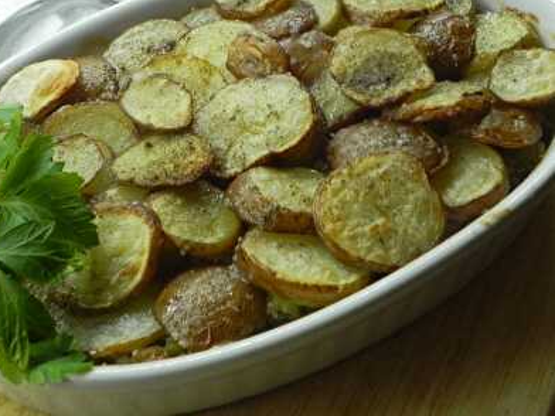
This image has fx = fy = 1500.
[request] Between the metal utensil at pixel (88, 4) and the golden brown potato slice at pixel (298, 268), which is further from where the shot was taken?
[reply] The farther one is the metal utensil.
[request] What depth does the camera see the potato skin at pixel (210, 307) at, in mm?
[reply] Roughly 578 mm from the viewpoint.
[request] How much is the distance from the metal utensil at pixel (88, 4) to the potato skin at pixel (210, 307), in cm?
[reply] Estimated: 26.6 cm.
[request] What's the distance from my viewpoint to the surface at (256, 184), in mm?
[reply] About 603 mm from the camera.
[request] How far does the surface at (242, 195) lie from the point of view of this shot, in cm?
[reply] Roughly 60.4 cm from the viewpoint.
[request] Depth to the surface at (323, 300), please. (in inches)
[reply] That's 22.8 in.
